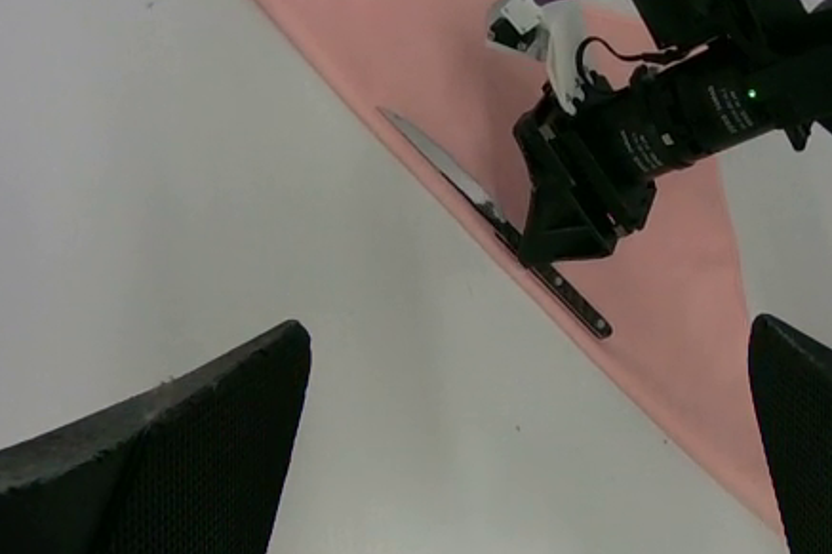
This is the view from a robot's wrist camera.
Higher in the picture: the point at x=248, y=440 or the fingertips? the fingertips
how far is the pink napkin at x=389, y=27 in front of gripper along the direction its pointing 38.3 cm
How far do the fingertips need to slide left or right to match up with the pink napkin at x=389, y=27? left 10.0 cm
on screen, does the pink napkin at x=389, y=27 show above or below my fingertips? above
